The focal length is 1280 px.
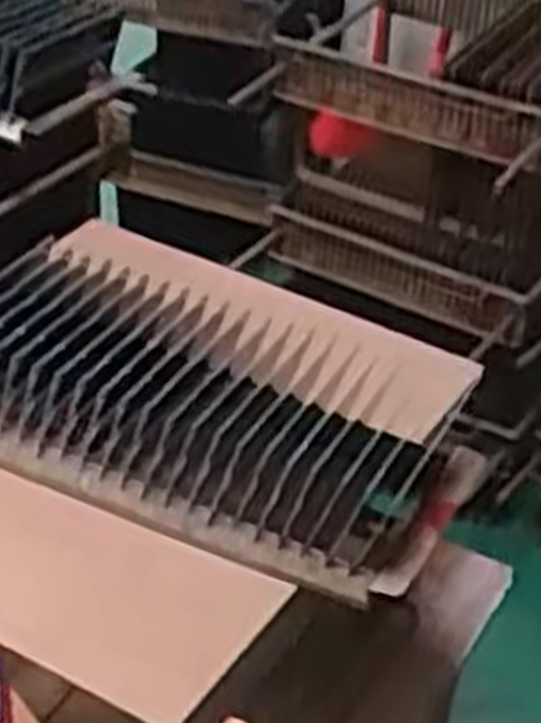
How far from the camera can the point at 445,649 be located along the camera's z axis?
3.956 feet

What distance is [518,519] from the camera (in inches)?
80.12

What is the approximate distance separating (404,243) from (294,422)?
915mm

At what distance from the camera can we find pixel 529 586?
1984 millimetres

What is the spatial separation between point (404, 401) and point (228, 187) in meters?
1.524

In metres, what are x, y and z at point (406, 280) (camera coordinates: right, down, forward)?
(0.194, -0.114, 1.841)

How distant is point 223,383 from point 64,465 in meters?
0.145

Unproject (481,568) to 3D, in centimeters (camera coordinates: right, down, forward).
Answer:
(20.8, 20.4, 124.6)

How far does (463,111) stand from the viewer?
5.472 ft

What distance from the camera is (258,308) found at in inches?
40.67

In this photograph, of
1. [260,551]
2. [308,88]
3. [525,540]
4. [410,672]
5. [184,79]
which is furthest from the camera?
[184,79]

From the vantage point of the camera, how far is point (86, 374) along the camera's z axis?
3.091ft

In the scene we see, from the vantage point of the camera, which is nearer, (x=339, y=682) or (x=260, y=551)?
(x=260, y=551)

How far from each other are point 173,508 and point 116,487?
49mm

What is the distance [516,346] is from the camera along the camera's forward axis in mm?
1836

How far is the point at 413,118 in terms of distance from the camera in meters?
1.700

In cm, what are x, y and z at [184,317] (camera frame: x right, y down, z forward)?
(-6.7, -3.3, 101.7)

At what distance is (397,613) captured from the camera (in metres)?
1.221

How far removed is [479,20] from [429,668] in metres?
1.144

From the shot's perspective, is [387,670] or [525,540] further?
[525,540]

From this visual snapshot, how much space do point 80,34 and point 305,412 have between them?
1.692 ft

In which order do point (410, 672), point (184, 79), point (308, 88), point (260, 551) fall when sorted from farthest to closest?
point (184, 79), point (308, 88), point (410, 672), point (260, 551)
